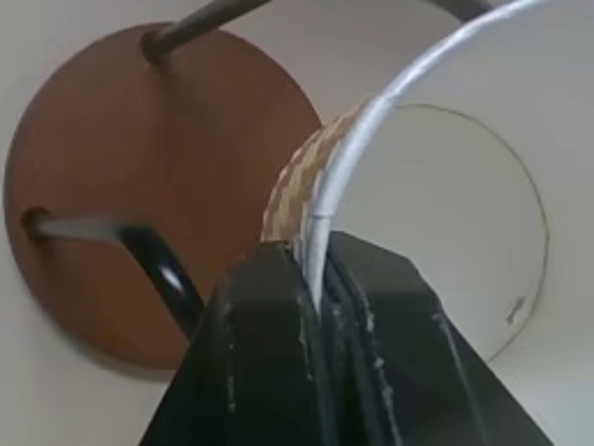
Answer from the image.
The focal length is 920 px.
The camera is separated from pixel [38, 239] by 10.3 inches.
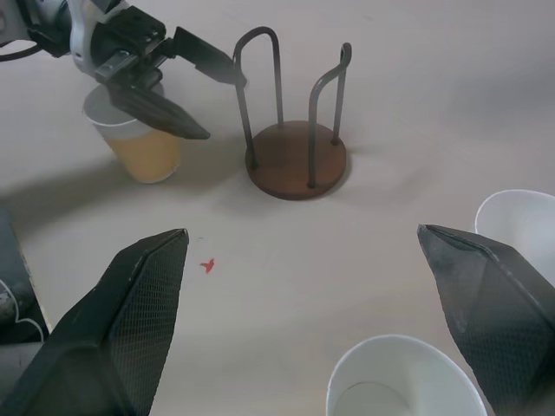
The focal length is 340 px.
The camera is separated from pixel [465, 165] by 14.0 inches.
